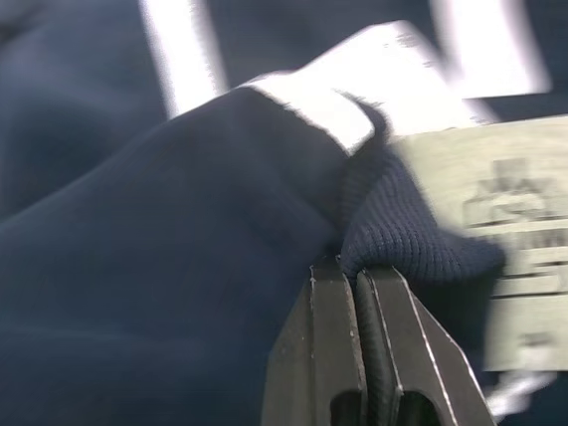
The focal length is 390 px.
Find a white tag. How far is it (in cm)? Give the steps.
Position in the image: (387, 67)
Endpoints: (342, 42), (473, 125)
Size in pixels = sqrt((473 - 342)**2 + (125 - 42)**2) = 155 px
Physical size ~ 5.1 cm
Distance = focal length * physical size / size in pixels = 390 * 5.1 / 155 = 12.8 cm
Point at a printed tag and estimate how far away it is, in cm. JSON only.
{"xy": [528, 186], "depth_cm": 10.8}
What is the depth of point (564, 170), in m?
0.108
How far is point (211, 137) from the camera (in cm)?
10.8
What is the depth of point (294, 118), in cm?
10.9
